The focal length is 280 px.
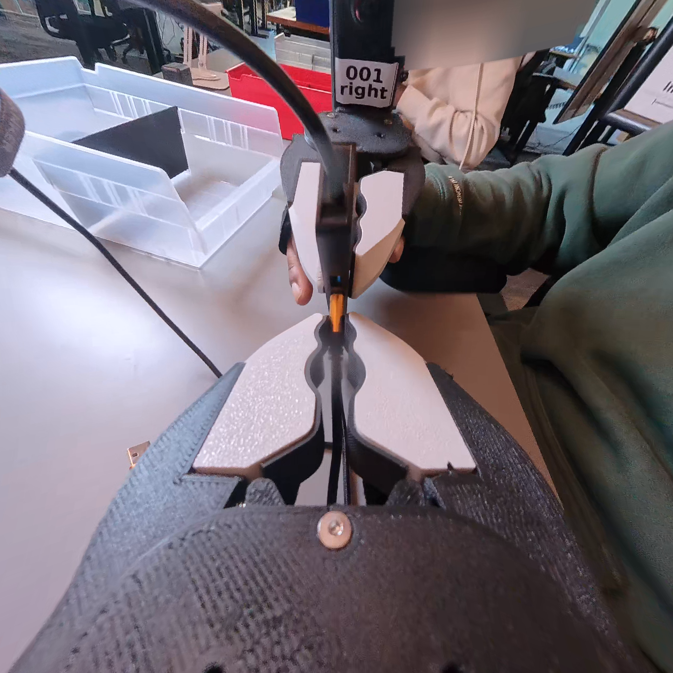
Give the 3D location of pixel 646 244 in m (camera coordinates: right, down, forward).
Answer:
(0.249, -0.074, 0.227)

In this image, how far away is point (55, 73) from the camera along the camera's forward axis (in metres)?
0.347

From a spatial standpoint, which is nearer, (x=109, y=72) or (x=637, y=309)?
(x=637, y=309)

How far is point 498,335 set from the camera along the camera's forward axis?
1.086 ft

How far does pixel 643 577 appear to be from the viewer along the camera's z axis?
17.5 centimetres

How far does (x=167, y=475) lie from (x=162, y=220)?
0.874 ft

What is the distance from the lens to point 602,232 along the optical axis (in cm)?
29.9

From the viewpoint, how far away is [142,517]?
5.5 centimetres

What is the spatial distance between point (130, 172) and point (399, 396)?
27.0cm

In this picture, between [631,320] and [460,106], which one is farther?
[460,106]

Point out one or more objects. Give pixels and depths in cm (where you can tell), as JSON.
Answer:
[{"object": "long black hub", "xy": [335, 240], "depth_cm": 10.1}, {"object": "red bin", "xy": [262, 87]}, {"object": "white bin", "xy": [145, 189], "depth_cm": 23.2}, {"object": "orange USB plug", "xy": [335, 317], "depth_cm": 13.1}]

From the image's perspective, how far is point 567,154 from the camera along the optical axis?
72.3cm

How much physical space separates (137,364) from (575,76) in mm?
4152

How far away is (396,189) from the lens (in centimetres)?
17.2

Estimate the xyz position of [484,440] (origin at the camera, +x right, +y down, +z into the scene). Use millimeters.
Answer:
(37, 26, 70)

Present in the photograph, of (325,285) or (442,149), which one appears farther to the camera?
(442,149)

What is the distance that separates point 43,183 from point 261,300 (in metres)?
0.224

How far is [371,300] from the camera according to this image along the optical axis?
1.004 ft
